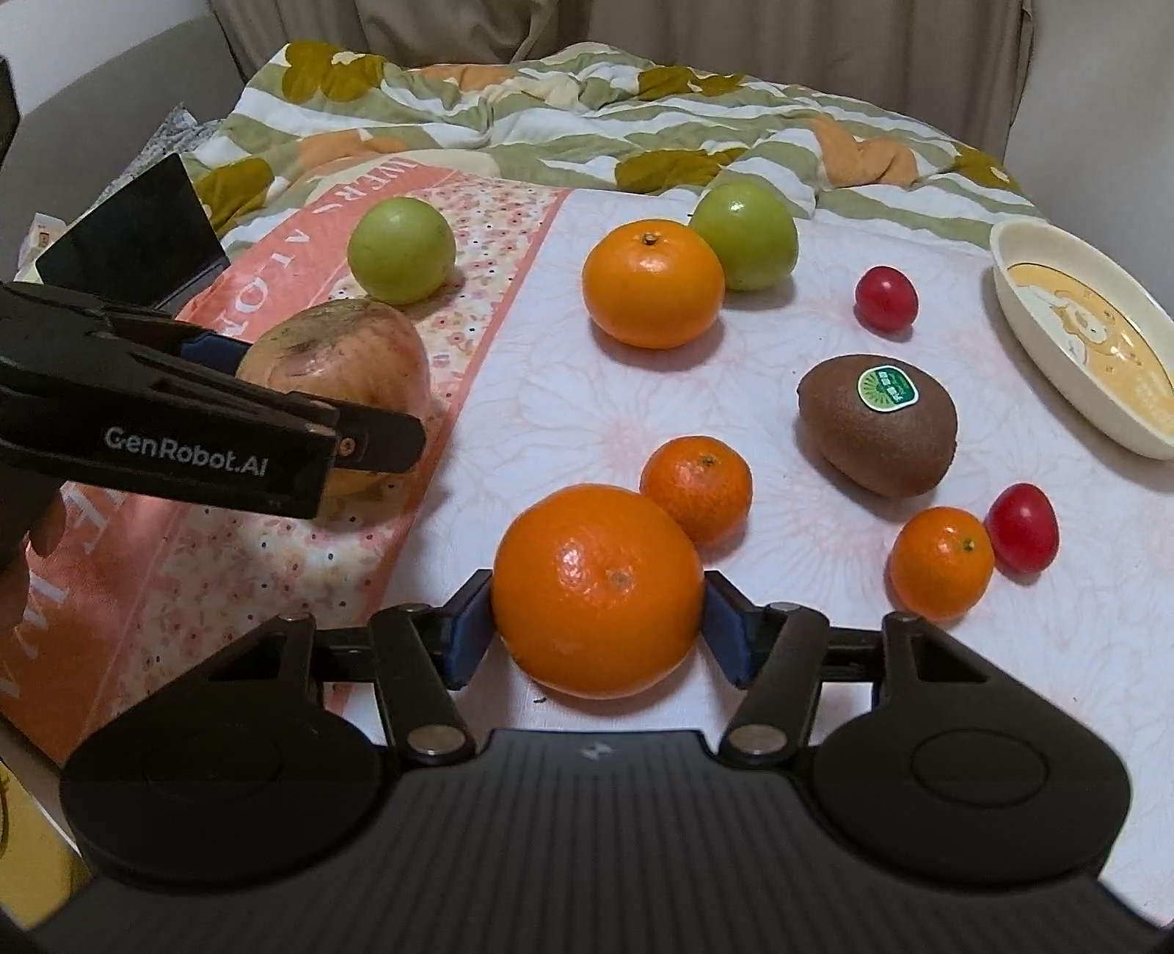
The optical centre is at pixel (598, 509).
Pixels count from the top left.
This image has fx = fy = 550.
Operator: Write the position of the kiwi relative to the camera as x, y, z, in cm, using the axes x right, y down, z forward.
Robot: (9.6, -0.7, 16.2)
